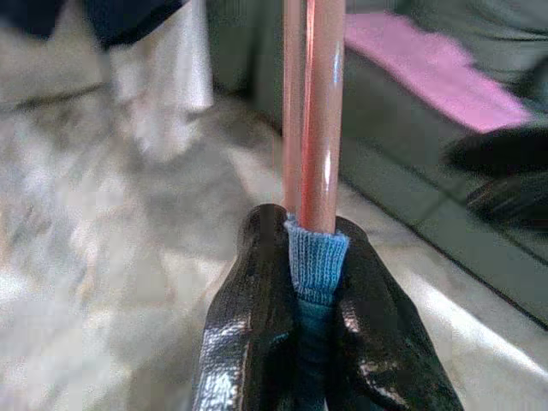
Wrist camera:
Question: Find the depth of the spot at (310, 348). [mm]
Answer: 65

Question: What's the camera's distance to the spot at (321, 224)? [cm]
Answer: 6.8

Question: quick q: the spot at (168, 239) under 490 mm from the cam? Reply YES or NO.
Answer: NO.

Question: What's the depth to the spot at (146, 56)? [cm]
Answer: 68.9

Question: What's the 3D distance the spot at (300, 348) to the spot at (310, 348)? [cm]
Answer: 0.2

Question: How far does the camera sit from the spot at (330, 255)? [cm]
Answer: 6.5

